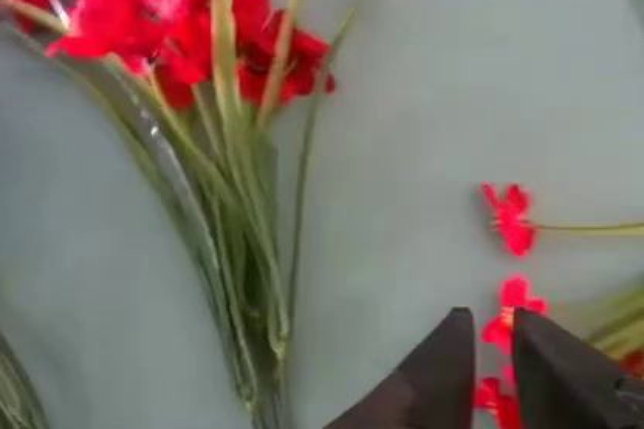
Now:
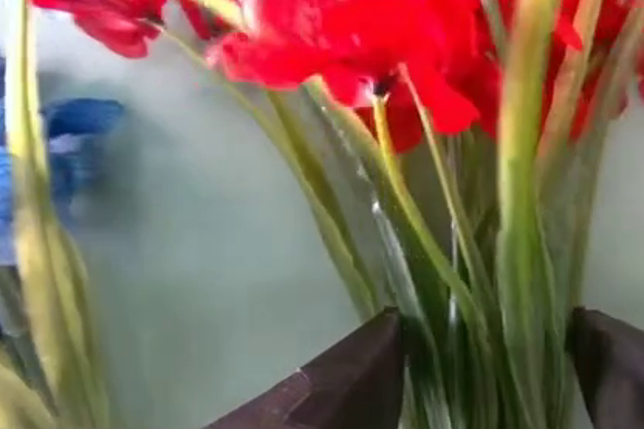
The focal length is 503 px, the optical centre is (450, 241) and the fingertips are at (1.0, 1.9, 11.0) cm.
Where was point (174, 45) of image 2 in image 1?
[10, 34]
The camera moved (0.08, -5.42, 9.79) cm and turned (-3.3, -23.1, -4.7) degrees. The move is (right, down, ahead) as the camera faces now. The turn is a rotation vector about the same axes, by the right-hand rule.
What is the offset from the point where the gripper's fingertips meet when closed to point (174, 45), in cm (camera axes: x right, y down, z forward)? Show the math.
Match in image 1: (10, 34)
Lens distortion: small
Corrected for the turn = (10, 34) rotated by (3.3, 23.1, 4.7) degrees = (295, 25)
Shift in x = 295 - 174 = 121 px
Pixels from centre = 295 - 450 = -155 px
Depth = (focal length * move right - pixels from centre * move ahead) / shift = (503 * 0.08 - (-155) * 9.79) / 121 = (40.24 - (-1517.45)) / 121 = 1557.69 / 121 = 12.9 cm
Right of the camera = (x - centre x) * depth / focal length = (174 - 450) * 12.9 / 503 = -7.1 cm
Down from the camera = (y - centre y) * depth / focal length = (45 - 241) * 12.9 / 503 = -5.0 cm
From the fingertips = (right, down, depth) - fingertips = (-7.1, -5.0, 12.9) - (1.0, 1.9, 11.0) = (-8.1, -6.9, 1.9) cm
Between the fingers? no
